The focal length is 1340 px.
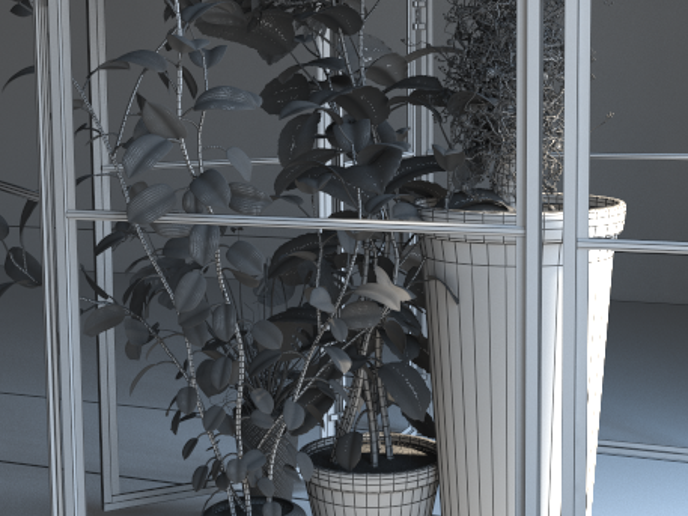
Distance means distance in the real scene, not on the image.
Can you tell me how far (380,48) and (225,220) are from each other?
5.07 feet

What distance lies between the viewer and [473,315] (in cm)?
344

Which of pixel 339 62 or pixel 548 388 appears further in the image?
pixel 339 62

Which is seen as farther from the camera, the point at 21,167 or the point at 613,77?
the point at 21,167

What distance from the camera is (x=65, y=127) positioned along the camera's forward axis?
3.01 metres

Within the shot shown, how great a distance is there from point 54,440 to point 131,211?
2.02ft

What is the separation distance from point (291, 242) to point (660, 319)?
4.61 m

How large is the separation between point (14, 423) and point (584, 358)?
3596 millimetres

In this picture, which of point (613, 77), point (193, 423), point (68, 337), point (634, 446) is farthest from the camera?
point (613, 77)

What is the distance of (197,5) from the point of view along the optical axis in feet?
9.23

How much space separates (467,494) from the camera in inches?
140

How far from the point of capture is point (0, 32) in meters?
10.1

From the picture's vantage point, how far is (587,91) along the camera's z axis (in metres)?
2.53

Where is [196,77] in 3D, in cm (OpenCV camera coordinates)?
(-105, -129, 948)

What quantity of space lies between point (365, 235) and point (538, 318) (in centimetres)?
74

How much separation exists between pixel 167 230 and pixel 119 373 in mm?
3615

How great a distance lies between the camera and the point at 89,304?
8553mm

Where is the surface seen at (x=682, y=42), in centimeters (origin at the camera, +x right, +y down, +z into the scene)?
(207, -132, 812)

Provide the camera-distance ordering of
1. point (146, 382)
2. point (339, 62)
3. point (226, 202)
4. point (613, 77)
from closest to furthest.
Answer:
point (226, 202) → point (339, 62) → point (146, 382) → point (613, 77)

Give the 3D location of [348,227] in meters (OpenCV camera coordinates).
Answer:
(0.01, -0.06, 2.76)

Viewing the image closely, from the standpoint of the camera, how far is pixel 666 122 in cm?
822

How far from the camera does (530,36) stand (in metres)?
2.55

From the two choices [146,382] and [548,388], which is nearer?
[548,388]
